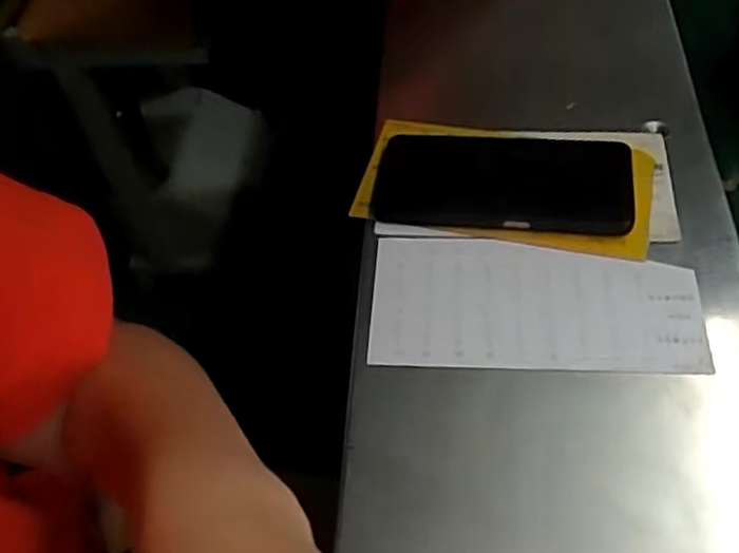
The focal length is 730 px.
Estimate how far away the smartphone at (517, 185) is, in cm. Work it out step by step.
Opposite edges: (375, 182), (634, 192)
True size across the view ≈ 18.0 cm
Size in pixels = √((634 - 375)² + (192 - 182)²) = 259 px
Depth = focal length · true size / size in pixels = 730 · 18.0 / 259 = 50.7 cm
